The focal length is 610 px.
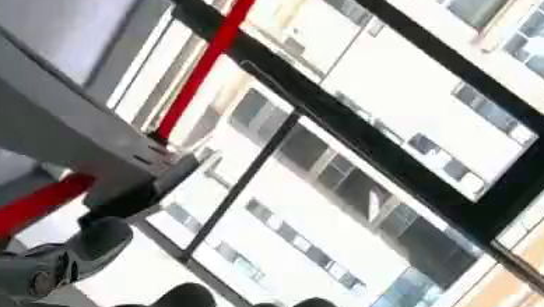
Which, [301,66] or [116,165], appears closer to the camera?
[116,165]

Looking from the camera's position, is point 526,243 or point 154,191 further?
point 526,243

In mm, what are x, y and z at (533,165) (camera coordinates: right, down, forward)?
(1427, 68, 3589)

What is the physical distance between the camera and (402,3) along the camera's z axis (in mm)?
3552

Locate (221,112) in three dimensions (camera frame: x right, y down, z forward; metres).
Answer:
(-0.346, -0.275, 4.039)

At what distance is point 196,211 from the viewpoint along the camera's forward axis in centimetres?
420.8

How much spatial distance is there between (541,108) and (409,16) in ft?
2.86

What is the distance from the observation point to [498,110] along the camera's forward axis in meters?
3.58

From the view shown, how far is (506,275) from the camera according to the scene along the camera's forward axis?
3933mm

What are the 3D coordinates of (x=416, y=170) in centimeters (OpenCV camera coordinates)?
(81.9, 10.3, 367.9)

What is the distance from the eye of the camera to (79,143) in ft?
4.42

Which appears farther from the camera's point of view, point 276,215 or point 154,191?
point 276,215

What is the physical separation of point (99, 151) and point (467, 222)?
112.06 inches

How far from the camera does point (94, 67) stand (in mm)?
3653

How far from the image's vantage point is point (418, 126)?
3685 mm

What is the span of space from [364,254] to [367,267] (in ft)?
0.29

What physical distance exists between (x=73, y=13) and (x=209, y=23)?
116.6 centimetres

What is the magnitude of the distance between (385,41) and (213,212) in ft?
5.21

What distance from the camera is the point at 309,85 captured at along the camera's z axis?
3.68 meters

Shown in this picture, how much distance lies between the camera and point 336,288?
13.534 ft

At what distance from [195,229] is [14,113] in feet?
9.69
